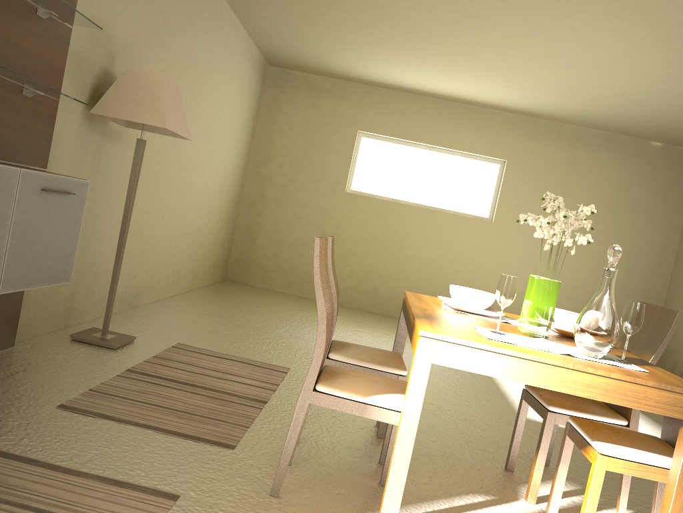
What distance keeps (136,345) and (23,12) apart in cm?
211

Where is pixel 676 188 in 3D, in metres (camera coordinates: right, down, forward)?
(4.38, -0.88, 7.73)

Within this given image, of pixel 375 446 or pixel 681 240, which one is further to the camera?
pixel 681 240

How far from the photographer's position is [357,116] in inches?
314

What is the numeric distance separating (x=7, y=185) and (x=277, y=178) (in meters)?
5.66

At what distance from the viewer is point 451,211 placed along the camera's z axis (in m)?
8.03

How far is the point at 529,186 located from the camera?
7865mm

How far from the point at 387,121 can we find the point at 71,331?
17.0ft

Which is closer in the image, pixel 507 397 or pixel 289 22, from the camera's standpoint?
pixel 507 397

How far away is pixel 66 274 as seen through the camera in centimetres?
315

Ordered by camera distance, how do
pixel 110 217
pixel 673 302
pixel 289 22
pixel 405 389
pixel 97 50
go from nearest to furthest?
pixel 405 389 < pixel 97 50 < pixel 110 217 < pixel 289 22 < pixel 673 302

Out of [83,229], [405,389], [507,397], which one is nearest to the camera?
[405,389]

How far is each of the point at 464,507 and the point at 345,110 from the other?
246 inches

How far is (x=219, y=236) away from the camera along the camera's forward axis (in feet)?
24.3

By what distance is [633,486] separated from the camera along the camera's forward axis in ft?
10.8

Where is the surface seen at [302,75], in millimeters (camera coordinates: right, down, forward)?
(-529, -2454, 8014)

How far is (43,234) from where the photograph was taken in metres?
2.86

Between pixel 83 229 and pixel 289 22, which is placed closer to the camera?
pixel 83 229

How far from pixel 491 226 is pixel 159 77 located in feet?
17.4

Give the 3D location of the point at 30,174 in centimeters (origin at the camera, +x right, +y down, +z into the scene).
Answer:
(-140, -37, 266)

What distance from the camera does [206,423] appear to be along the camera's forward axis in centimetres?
288

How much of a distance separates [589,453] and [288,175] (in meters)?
6.31

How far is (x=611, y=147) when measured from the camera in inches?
306
